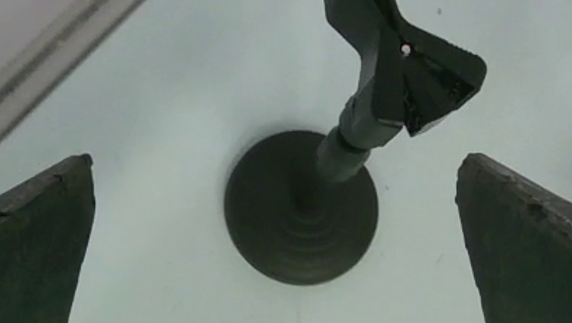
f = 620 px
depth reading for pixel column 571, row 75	20.7 inches
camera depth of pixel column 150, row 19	18.8 inches
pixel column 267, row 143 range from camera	17.7 inches
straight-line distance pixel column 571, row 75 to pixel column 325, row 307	11.4 inches
